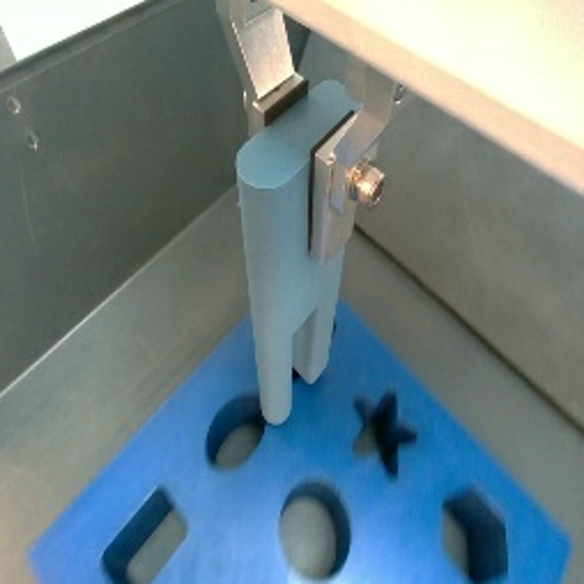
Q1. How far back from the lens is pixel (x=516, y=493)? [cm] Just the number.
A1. 23.2

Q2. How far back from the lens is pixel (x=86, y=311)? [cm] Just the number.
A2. 31.7

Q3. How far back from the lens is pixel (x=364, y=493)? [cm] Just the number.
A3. 22.5

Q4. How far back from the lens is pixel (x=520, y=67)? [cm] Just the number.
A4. 6.1

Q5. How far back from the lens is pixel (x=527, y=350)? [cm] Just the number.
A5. 31.5

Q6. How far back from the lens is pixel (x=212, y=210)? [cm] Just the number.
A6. 38.3

